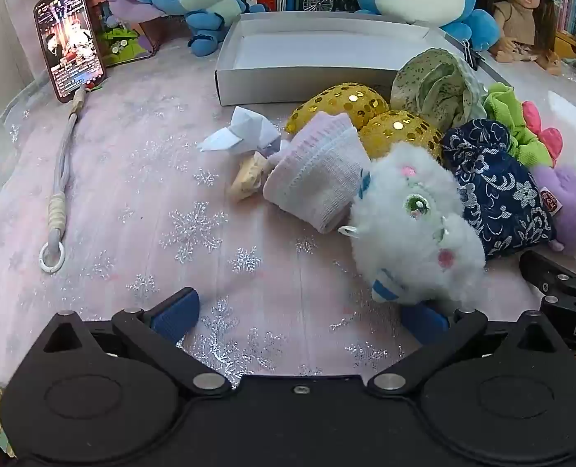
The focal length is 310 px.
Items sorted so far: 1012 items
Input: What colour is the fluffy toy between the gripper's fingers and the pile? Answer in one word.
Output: White
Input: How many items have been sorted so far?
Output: So far, 1012 items have been sorted.
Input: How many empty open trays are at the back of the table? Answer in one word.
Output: One
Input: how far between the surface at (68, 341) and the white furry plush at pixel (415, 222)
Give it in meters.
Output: 0.135 metres
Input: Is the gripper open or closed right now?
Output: The gripper is open, with its two fingers spread wide apart.
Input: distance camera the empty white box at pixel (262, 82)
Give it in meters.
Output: 0.231 metres
